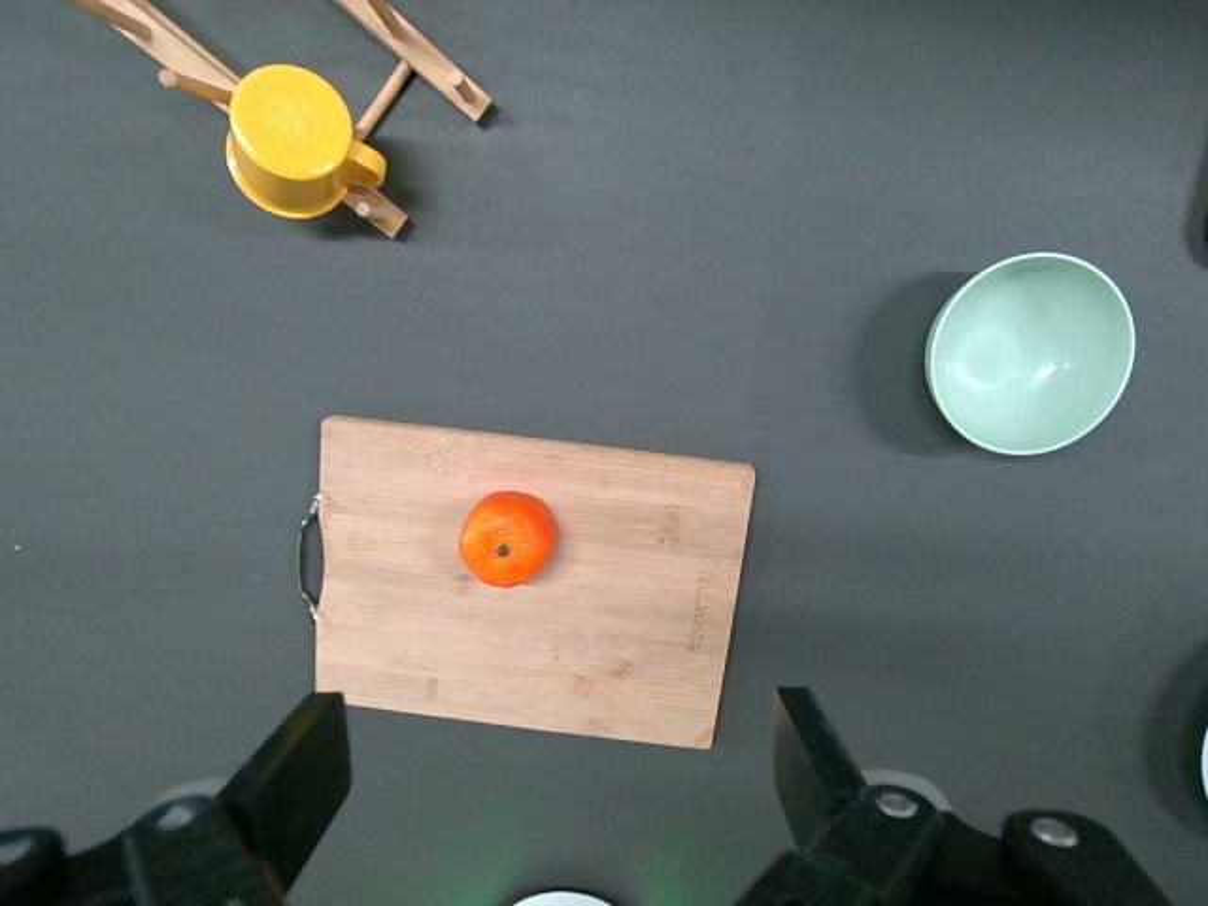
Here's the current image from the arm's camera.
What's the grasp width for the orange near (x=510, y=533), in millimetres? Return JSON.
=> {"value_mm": 63}
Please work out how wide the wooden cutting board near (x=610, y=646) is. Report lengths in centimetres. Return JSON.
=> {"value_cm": 32.2}
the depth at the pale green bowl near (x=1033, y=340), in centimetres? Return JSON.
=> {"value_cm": 52.7}
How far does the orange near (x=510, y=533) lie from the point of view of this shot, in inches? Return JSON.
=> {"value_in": 20.0}
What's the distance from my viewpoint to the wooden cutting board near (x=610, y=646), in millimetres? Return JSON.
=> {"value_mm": 580}
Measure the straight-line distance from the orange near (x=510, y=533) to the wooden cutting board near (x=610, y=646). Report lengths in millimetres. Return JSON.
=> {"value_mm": 139}
